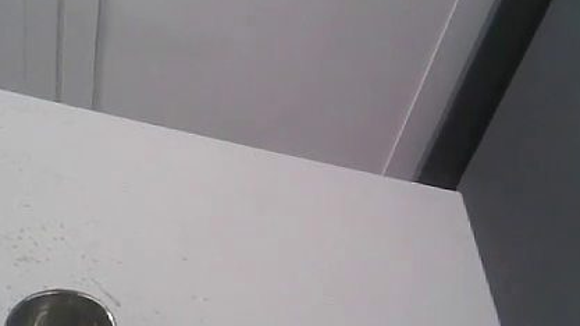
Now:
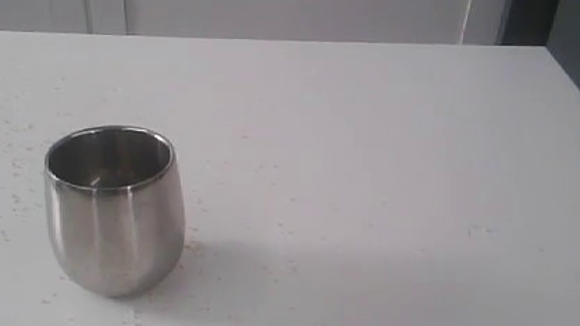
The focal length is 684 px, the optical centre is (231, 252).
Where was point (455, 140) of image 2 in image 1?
[362, 292]
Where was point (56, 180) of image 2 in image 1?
out of view
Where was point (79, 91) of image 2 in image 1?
[42, 177]
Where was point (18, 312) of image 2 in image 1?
out of view
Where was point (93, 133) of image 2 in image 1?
[48, 295]
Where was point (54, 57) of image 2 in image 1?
[22, 128]
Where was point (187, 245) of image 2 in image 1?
out of view
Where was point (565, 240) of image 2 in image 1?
out of view
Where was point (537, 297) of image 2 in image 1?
out of view
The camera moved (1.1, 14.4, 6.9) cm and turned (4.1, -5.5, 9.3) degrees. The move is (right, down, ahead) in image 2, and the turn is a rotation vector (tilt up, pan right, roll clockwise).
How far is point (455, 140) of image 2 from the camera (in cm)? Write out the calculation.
Same point in image 1: (362, 292)
Lens distortion: small
Corrected for the turn = (362, 292) rotated by (-4.1, 5.5, -9.3) degrees = (441, 315)
Disparity in y = 315 - 140 = 175 px
Pixels from centre = 315 - 252 = 63 px
Depth = (focal length * move down - pixels from centre * move ahead) / disparity = (684 * 14.4 - 63 * 6.9) / 175 = (9849.6 - 434.7) / 175 = 9414.9 / 175 = 53.8 cm
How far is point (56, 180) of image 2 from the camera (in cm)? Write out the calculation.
Same point in image 1: out of view, so can't triangulate
Estimated depth: about 34.9 cm
